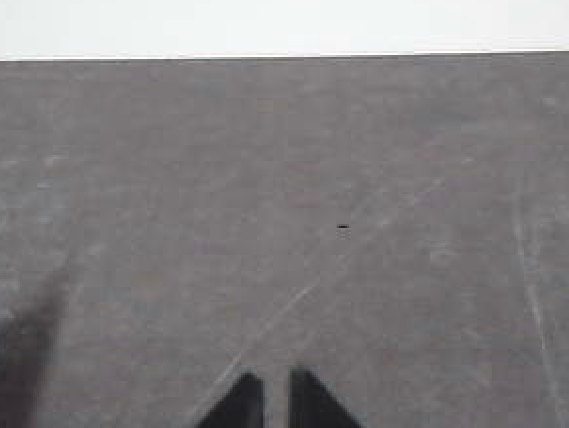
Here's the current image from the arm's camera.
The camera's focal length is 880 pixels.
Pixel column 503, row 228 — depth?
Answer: Looks like 47.8 centimeters.
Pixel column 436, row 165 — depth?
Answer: Looks like 54.9 centimeters.
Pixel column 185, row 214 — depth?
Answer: Looks like 48.7 centimeters.
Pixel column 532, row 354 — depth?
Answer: Looks like 38.1 centimeters.
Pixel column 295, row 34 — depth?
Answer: Looks like 72.4 centimeters.
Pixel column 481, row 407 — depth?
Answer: Looks like 34.9 centimeters.
